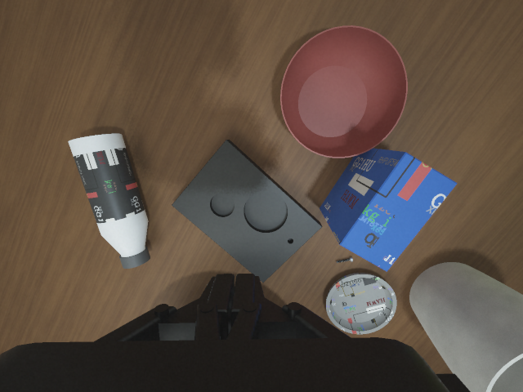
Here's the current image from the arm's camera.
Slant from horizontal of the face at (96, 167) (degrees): 17 degrees
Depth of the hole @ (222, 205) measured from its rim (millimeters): 6 mm
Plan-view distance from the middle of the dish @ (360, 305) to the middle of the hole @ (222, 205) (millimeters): 201 mm
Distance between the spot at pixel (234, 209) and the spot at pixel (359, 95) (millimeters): 176 mm
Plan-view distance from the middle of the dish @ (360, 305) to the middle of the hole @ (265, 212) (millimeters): 160 mm
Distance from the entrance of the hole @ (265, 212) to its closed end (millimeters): 7 mm
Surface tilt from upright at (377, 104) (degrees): 36 degrees
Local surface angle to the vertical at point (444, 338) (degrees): 2 degrees
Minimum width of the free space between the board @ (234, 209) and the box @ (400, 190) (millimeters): 11 mm
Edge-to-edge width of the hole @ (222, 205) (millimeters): 28 mm
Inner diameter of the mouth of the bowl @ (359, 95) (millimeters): 104 mm
